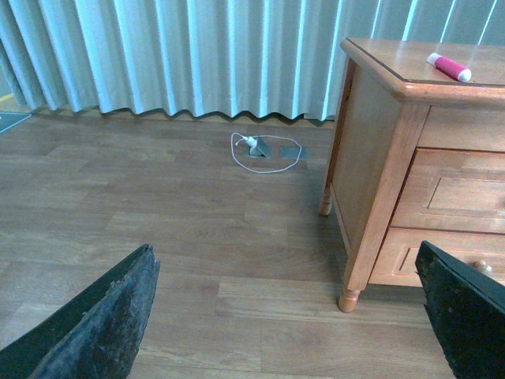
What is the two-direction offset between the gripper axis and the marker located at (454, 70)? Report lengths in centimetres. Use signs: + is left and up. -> (-26.1, 0.2)
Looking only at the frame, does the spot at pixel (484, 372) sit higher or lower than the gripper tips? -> lower
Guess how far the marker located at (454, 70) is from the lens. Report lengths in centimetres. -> 41.6
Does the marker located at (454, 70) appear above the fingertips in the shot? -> yes
